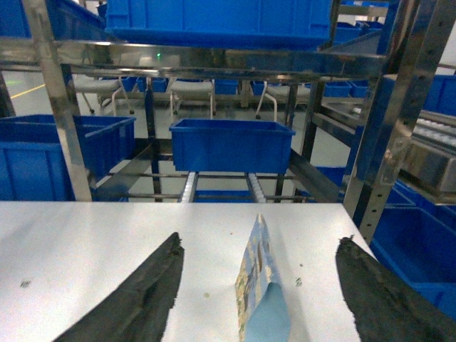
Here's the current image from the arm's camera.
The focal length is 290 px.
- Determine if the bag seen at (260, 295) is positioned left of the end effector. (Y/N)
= N
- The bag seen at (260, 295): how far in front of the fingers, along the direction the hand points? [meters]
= 0.136
